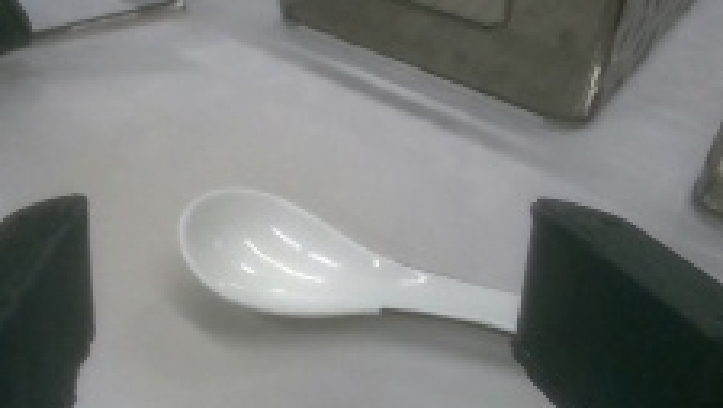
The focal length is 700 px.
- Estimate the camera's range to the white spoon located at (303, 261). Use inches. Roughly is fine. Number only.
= 9
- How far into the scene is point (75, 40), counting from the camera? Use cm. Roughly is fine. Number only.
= 33
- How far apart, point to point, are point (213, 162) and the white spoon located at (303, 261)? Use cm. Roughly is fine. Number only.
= 7
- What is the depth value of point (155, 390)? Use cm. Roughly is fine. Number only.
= 20
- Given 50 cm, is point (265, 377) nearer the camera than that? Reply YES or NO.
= YES
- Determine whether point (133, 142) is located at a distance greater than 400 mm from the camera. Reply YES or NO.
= NO
